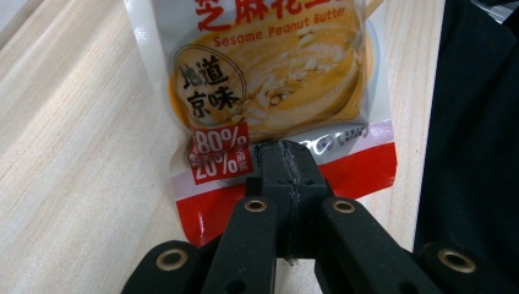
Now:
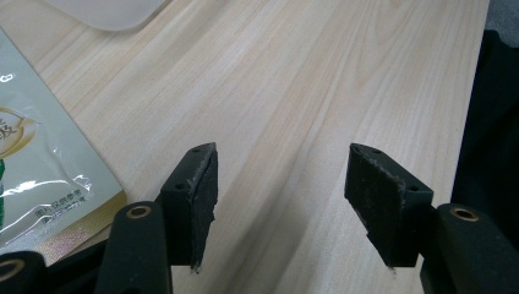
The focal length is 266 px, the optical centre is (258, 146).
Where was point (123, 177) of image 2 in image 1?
out of view
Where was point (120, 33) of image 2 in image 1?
out of view
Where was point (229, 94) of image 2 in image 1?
[108, 158]
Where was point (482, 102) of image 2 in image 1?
[453, 82]
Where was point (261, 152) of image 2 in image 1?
[156, 236]
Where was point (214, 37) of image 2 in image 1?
[84, 75]
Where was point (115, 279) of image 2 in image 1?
on the gripper
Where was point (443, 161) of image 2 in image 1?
[401, 198]
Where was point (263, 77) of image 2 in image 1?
[156, 123]
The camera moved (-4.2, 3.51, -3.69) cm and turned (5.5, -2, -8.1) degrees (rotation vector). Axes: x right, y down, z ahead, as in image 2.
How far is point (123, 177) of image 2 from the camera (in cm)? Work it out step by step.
Match in image 1: out of view, so can't triangulate
Estimated depth ≈ 12.0 cm
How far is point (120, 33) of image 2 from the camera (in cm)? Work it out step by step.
Match in image 1: out of view, so can't triangulate
Estimated depth ≈ 14.9 cm
